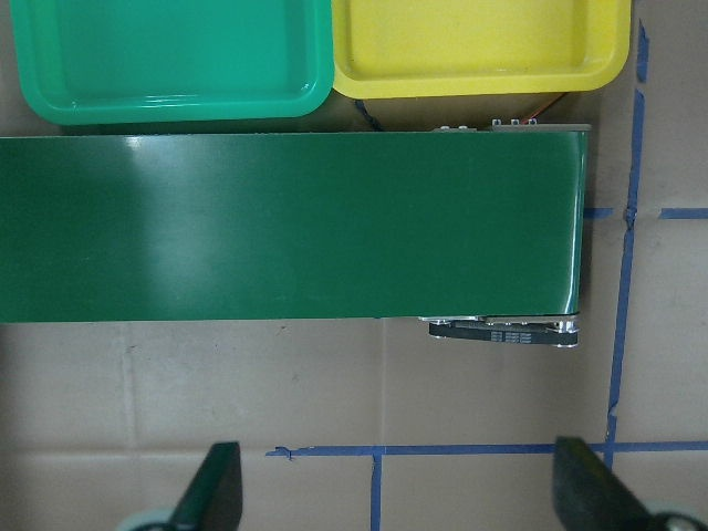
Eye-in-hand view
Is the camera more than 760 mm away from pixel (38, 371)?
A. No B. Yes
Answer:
A
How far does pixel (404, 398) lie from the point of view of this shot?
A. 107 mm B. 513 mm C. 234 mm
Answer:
B
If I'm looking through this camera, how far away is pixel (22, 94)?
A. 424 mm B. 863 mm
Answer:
A
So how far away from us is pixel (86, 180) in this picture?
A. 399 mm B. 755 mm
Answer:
A
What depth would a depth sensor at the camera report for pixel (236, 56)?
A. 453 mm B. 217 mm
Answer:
A
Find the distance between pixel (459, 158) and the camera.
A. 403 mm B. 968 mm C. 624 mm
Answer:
A
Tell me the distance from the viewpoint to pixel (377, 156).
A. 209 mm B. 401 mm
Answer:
B
